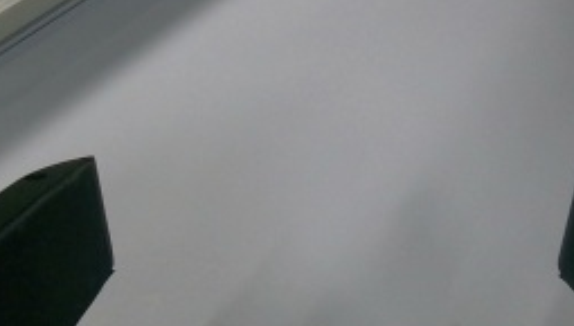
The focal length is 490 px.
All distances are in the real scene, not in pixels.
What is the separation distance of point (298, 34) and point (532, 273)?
0.405ft

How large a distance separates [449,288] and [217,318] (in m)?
0.066

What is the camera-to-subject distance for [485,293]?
136 millimetres

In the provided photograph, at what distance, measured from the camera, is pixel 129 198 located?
0.158m

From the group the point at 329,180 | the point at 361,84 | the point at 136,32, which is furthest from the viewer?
the point at 136,32

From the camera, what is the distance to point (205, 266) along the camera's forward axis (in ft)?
0.471

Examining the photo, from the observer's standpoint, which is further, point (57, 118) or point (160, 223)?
point (57, 118)

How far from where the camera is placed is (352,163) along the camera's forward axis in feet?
0.535

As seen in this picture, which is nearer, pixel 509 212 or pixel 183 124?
pixel 509 212

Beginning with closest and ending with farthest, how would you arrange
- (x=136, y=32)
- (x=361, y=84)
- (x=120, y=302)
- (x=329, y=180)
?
(x=120, y=302)
(x=329, y=180)
(x=361, y=84)
(x=136, y=32)

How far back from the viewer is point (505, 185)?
156 mm

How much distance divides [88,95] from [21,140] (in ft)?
0.093

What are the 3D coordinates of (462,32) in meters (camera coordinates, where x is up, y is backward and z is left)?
(0.053, -0.198, -0.071)

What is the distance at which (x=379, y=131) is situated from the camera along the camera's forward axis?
171 millimetres

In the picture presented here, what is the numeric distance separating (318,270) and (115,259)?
0.061m

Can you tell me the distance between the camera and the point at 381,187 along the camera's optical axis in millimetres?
157

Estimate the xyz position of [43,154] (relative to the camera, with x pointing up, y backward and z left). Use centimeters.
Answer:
(0.3, -17.0, 8.3)

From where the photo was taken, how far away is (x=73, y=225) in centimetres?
8.4

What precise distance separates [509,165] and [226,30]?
0.120m

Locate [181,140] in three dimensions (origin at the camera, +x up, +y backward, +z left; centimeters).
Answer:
(0.8, -17.1, 3.6)

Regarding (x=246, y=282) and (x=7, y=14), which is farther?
(x=7, y=14)

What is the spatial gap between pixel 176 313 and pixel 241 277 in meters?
0.021

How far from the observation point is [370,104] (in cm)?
17.7
